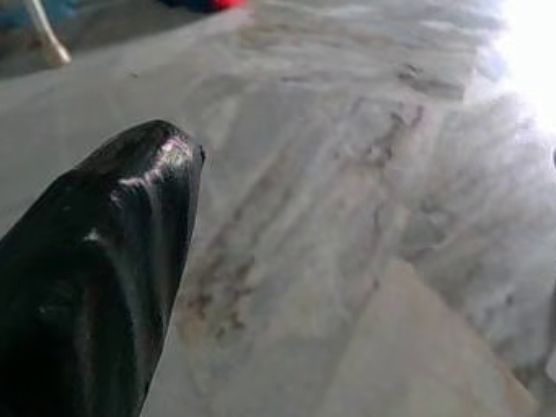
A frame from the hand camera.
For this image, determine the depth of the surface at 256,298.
Maybe 1.009 m.
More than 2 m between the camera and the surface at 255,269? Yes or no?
no
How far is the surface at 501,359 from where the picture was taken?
It's 0.892 m away.
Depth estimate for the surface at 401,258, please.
Maybe 1.036 m.
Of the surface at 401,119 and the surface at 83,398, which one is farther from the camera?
The surface at 401,119 sits farther back.
